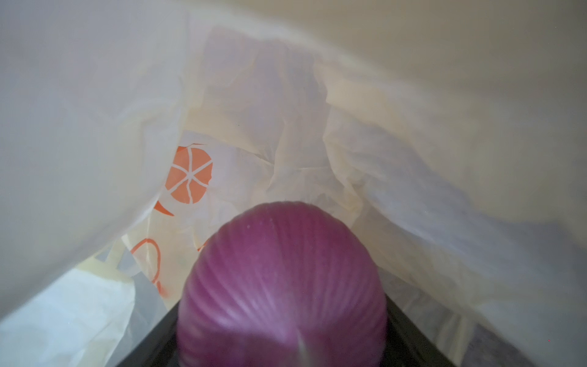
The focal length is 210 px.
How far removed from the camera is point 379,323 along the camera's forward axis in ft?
0.21

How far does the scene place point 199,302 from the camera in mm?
58

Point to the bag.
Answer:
(349, 133)

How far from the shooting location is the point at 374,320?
0.06 meters

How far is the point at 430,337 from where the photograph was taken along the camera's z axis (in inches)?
4.11

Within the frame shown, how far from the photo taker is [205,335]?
0.06 meters
